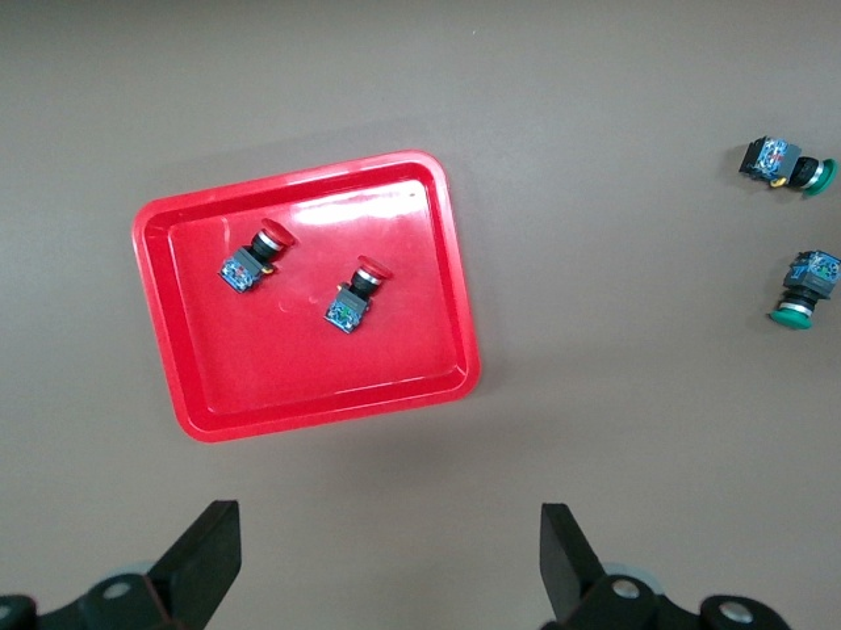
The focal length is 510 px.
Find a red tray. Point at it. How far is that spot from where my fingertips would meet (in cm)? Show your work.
Where the fingertips would meet: at (392, 513), depth ≈ 16.4 cm
Red tray: at (255, 361), depth ≈ 56.9 cm
Ahead = object depth - fingertip depth = 56.9 - 16.4 = 40.5 cm
Right of the fingertips ≈ -17.9 cm
Down from the fingertips ≈ -1.6 cm
Total distance = √(ahead² + right² + down²) = √(40.5² + (-17.9)² + (-1.6)²) = 44.3 cm
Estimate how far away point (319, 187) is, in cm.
53.3
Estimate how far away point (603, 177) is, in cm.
54.1
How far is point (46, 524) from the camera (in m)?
0.596
